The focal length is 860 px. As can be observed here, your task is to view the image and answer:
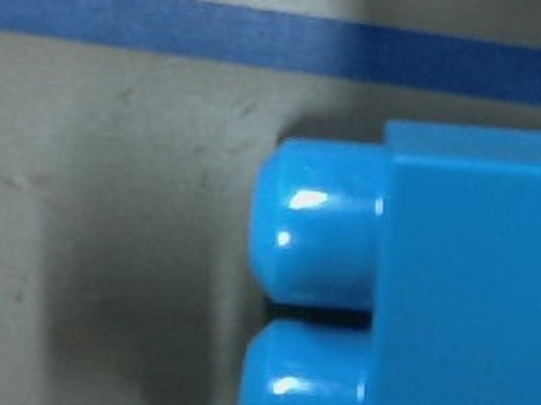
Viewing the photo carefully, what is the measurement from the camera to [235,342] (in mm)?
165

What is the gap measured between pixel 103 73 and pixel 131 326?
48 millimetres

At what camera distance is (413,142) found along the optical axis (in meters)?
0.133

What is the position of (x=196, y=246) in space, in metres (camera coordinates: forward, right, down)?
(0.161, -0.014, 0.008)

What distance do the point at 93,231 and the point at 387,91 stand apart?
59 mm

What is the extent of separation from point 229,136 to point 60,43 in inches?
1.31

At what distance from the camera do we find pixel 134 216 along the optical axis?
0.525ft

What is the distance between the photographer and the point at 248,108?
0.153m

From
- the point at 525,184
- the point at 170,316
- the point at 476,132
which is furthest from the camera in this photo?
the point at 170,316

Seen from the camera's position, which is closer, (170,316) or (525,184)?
(525,184)

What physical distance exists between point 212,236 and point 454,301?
0.051 meters

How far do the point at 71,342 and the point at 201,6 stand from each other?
6.8cm

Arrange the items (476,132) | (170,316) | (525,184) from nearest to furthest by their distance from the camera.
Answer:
(525,184) < (476,132) < (170,316)

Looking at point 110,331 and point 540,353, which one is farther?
point 110,331

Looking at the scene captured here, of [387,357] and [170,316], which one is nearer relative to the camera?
[387,357]

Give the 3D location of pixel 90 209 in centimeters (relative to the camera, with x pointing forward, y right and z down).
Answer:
(16.0, -3.3, 0.1)

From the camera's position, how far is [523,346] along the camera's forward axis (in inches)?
5.05

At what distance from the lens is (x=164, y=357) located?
0.167 metres

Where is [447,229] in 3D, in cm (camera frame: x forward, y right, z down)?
(12.5, 2.6, 0.4)

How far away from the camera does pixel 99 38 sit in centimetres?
15.2

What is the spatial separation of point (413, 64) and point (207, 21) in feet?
0.120

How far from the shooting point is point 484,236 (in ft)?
0.409

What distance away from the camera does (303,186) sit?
13.3cm
